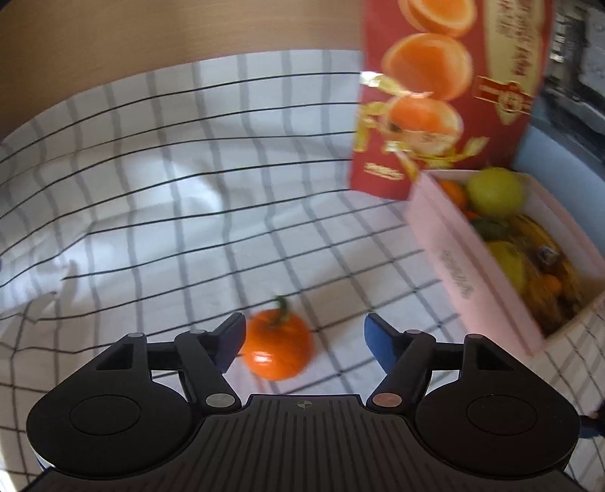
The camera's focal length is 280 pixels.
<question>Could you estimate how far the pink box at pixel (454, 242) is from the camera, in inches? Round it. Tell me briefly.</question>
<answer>The camera sees the pink box at pixel (454, 242) at a depth of 9 in.</answer>
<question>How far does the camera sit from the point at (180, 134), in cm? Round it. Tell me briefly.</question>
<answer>In camera coordinates, the point at (180, 134) has a depth of 25 cm.</answer>
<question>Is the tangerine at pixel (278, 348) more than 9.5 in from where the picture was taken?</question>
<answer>no</answer>
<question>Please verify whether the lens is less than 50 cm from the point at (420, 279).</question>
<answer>yes</answer>
